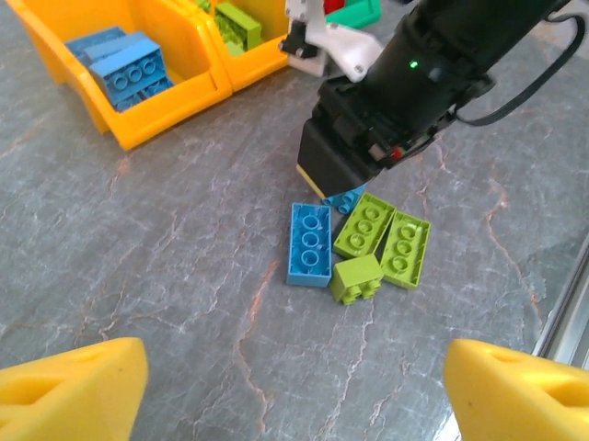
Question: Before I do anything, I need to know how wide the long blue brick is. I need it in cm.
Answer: Just about 3 centimetres.

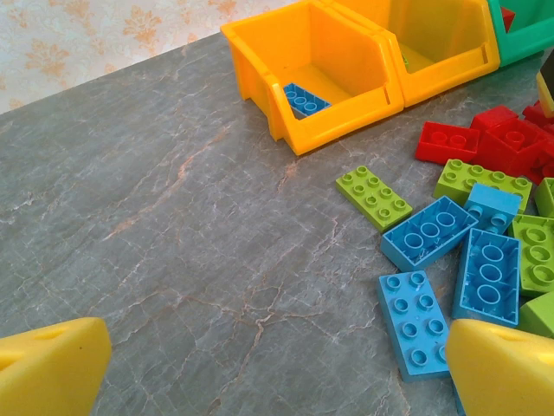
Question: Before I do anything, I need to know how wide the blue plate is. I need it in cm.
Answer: Just about 3 centimetres.

